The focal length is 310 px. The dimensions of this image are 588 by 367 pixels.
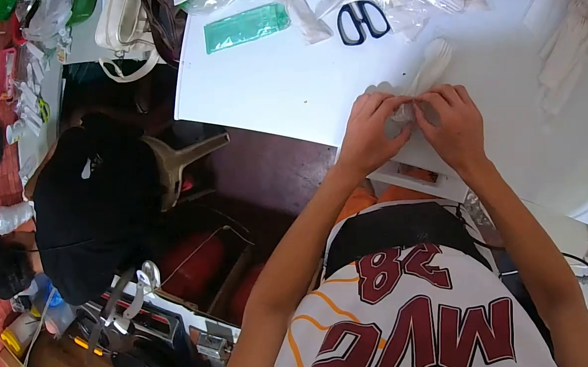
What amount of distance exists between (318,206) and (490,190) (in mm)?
252

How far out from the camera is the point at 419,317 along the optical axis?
23.0 centimetres

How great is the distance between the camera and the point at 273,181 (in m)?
1.523

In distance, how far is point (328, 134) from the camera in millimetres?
533

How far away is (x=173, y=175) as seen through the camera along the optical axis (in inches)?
46.47

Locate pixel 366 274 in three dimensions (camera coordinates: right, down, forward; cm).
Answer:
(8.7, 11.0, 34.9)

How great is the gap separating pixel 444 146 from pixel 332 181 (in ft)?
0.587

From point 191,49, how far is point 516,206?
624 mm

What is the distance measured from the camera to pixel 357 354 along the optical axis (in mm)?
229

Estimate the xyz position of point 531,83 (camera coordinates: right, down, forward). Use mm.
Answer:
(394, -196, 388)

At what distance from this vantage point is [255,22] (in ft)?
1.610

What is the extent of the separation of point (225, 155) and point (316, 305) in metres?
1.304

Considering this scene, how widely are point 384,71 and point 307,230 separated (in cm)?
28.6

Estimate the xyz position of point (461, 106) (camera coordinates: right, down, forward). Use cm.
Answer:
(23.8, -12.2, 38.8)

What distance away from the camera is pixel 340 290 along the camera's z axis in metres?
0.346

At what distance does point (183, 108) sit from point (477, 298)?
1.983 feet

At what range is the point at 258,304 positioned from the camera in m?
0.372

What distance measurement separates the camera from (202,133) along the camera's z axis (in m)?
1.570
